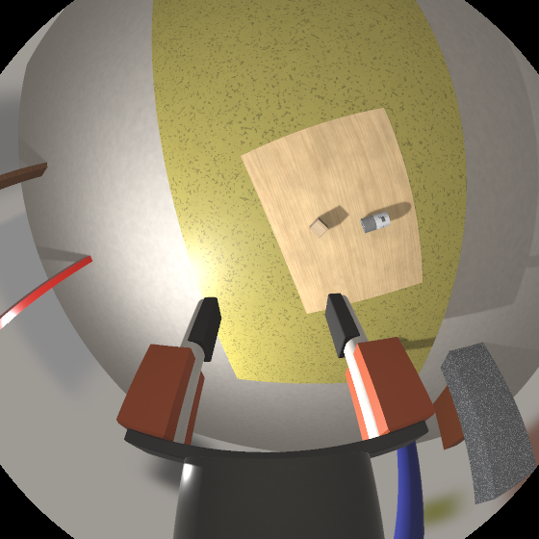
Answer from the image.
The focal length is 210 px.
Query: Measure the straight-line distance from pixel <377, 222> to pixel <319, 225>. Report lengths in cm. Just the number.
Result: 12.8
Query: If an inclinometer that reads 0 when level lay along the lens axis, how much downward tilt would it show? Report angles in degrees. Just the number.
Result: 61
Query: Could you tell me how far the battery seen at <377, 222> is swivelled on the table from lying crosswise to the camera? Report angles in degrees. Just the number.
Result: 24
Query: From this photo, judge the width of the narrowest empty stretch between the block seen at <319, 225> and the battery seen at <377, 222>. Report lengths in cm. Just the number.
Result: 7.5
